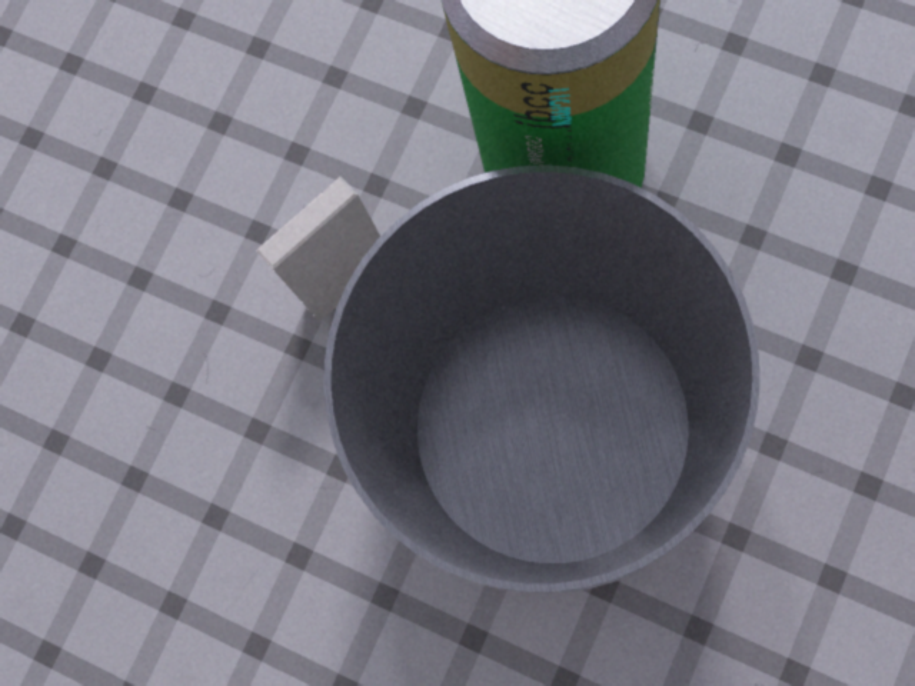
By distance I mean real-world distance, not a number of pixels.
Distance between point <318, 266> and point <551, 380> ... 8.2 cm
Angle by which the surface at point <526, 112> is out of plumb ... 0 degrees
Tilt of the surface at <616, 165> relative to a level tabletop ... 90 degrees
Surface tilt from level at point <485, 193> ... 89 degrees
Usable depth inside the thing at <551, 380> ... 8.5 cm
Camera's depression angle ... 75 degrees
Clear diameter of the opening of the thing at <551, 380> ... 10.5 cm
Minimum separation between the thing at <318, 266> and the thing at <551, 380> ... 2.6 cm
